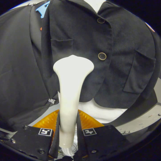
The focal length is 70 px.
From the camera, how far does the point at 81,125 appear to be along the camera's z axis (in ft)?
0.259

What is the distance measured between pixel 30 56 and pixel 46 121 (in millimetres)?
763

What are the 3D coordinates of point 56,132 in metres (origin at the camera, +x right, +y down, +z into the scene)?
(-0.025, 0.072, 0.060)

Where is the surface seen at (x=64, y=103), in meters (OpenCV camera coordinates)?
(-0.026, 0.045, 0.115)

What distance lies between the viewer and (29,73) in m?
0.652

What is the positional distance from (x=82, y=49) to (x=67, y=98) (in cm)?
12.7

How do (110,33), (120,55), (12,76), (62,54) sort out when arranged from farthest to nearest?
1. (12,76)
2. (62,54)
3. (120,55)
4. (110,33)

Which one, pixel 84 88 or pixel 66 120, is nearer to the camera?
pixel 66 120

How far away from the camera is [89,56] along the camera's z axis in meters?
0.160

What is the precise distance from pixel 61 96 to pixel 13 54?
2.368 feet

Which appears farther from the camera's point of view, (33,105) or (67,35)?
(33,105)

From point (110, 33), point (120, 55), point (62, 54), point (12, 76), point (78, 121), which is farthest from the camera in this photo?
point (12, 76)

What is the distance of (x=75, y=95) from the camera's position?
123 millimetres

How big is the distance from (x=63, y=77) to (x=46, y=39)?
0.178 meters

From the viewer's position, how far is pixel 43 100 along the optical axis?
1025 millimetres

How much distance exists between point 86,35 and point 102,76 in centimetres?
12.1

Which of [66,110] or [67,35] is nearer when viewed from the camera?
[66,110]

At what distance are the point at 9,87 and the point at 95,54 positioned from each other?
880mm

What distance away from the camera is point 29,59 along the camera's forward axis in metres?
0.576

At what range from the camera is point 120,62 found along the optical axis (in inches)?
5.76

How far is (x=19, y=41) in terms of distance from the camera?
1.277 feet

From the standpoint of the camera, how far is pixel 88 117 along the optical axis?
107 millimetres

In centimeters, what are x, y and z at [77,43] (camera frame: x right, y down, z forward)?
(-0.3, -10.2, 15.0)
